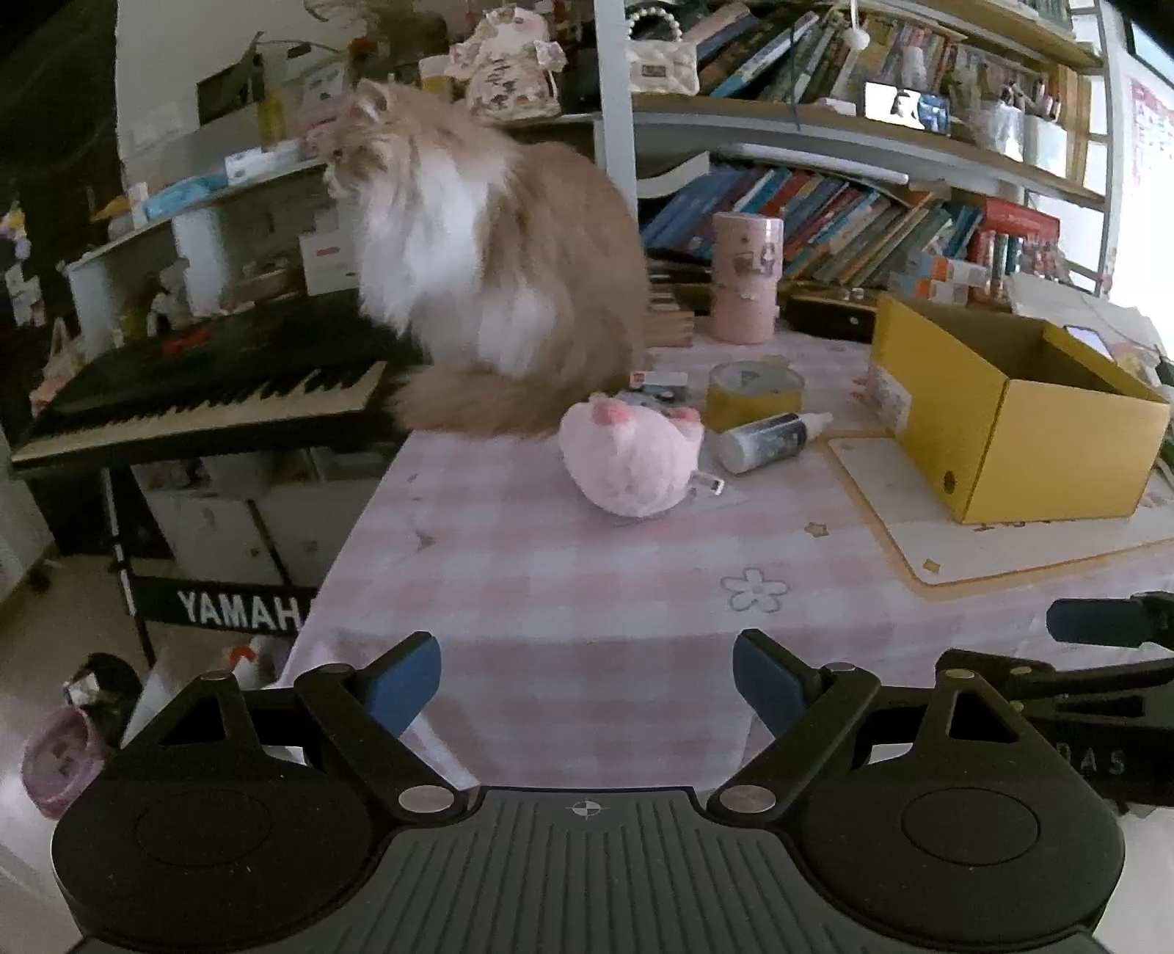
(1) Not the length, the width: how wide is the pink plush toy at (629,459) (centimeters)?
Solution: 8.8 cm
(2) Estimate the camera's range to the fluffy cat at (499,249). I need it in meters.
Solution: 0.428 m
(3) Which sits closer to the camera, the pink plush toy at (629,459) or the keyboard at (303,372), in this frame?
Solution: the pink plush toy
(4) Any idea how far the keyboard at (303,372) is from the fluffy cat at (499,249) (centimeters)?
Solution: 35.3 cm
